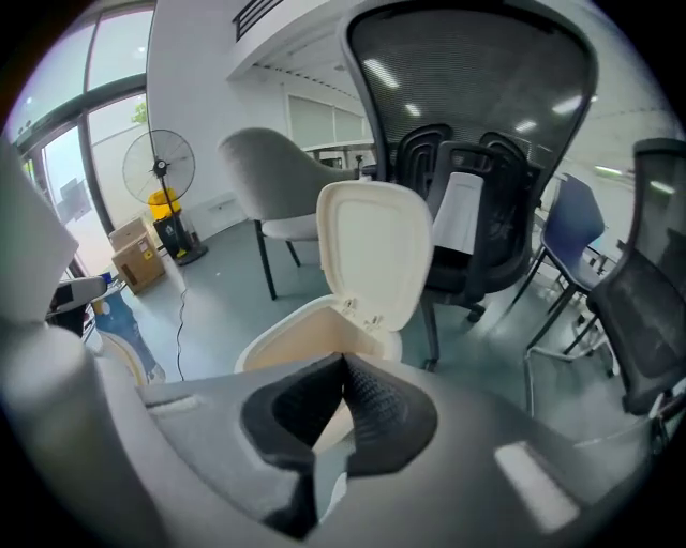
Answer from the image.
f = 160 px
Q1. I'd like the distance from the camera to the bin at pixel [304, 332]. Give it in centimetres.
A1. Somewhere near 33.3 centimetres.

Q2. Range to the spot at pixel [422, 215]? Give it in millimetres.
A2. 147 millimetres from the camera.

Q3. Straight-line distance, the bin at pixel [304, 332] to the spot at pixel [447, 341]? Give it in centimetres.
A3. 64.9 centimetres or so.

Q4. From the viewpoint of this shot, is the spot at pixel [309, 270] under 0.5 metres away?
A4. No

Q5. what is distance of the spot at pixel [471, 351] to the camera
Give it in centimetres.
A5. Close to 56.9 centimetres.

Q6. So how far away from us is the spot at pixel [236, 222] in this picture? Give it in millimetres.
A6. It's roughly 2244 millimetres from the lens.

